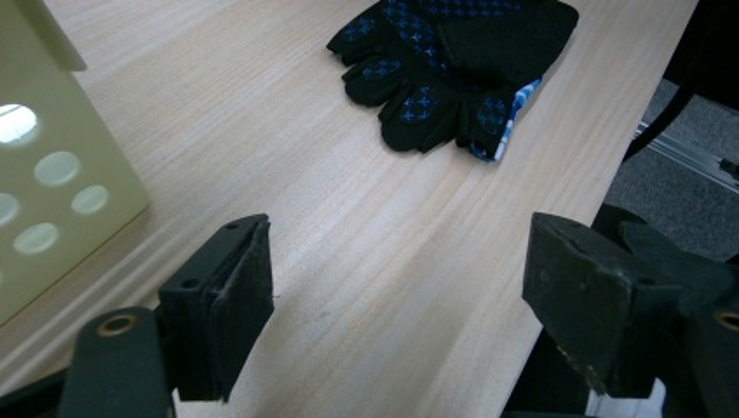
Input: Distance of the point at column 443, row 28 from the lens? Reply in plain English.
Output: The depth of the point at column 443, row 28 is 165 millimetres.
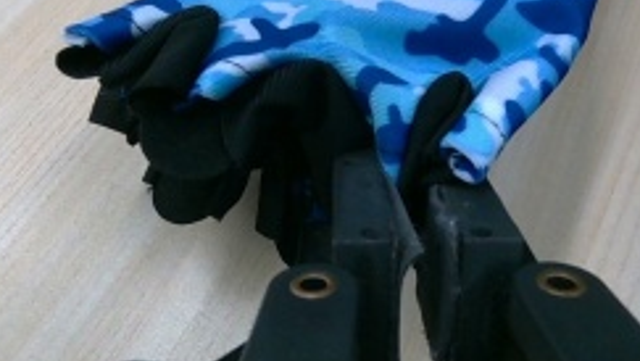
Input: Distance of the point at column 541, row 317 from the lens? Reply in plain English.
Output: The depth of the point at column 541, row 317 is 62 millimetres.
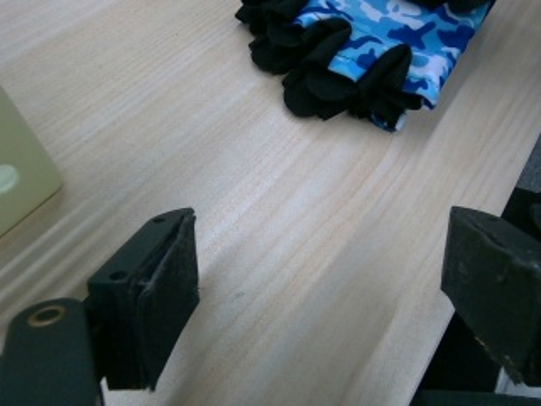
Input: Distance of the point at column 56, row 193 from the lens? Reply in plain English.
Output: The depth of the point at column 56, row 193 is 124 millimetres.
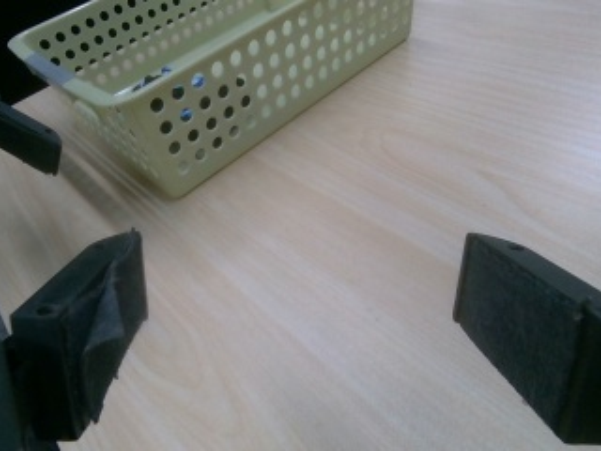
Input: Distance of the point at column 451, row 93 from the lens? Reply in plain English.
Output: The depth of the point at column 451, row 93 is 310 millimetres.
